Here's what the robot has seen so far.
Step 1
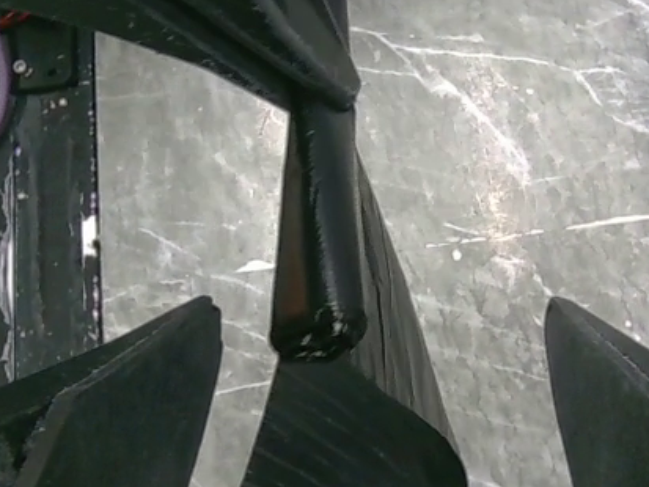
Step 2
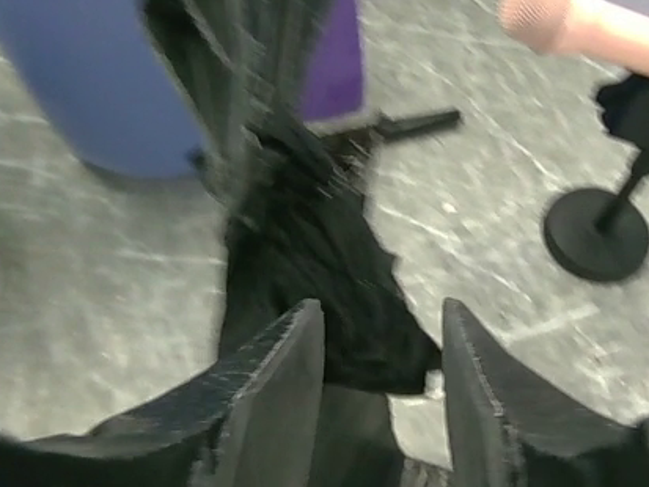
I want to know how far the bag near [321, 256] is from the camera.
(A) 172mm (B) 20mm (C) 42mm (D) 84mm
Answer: A
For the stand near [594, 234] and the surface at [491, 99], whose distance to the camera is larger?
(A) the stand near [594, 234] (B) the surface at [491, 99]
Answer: B
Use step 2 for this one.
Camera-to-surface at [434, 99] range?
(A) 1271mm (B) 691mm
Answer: B
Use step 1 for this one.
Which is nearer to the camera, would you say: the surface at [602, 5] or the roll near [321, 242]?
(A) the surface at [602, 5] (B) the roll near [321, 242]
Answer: B
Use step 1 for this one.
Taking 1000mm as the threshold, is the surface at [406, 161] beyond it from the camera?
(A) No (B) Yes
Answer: A
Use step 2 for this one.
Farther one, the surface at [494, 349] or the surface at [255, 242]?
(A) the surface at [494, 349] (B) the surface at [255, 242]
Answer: B
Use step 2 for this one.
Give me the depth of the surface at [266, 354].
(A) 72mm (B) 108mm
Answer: B
